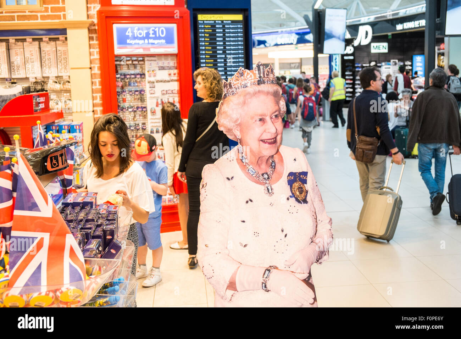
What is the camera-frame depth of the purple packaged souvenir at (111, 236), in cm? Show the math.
Edge pixels: (107, 224), (107, 247)
Real size parallel to the image plane ≈ 8.9 cm
Apparent size = 247 - 224 = 23 px
Focal length ≈ 470 px
Depth = focal length * real size / apparent size = 470 * 8.9 / 23 = 181.9 cm
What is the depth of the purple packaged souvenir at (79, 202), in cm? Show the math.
Edge pixels: (72, 206), (85, 197)
Real size parallel to the image plane ≈ 6.9 cm
Apparent size = sqrt((85 - 72)^2 + (206 - 197)^2) = 16 px
Depth = focal length * real size / apparent size = 470 * 6.9 / 16 = 202.7 cm
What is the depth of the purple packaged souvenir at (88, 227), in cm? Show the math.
Edge pixels: (83, 224), (95, 228)
Real size parallel to the image plane ≈ 5.1 cm
Apparent size = sqrt((95 - 83)^2 + (228 - 224)^2) = 13 px
Depth = focal length * real size / apparent size = 470 * 5.1 / 13 = 184.4 cm
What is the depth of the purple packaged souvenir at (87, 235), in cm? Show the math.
Edge pixels: (86, 229), (86, 242)
Real size parallel to the image plane ≈ 4.9 cm
Apparent size = 242 - 229 = 13 px
Depth = focal length * real size / apparent size = 470 * 4.9 / 13 = 177.2 cm
